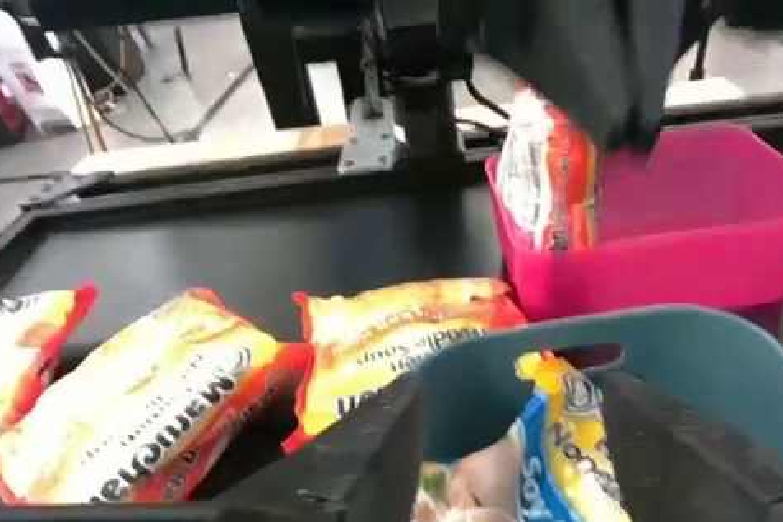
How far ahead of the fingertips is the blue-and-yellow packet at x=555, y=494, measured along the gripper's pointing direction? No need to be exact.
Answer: 5 centimeters.
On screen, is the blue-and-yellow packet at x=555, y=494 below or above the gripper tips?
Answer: Below.
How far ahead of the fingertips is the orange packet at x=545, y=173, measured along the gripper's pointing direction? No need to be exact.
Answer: 19 centimeters.
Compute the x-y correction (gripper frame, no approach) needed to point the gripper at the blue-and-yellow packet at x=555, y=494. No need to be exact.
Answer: Right 2 centimeters, down 7 centimeters.
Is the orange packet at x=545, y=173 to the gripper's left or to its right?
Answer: Right.
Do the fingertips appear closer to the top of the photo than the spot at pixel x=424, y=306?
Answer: No.
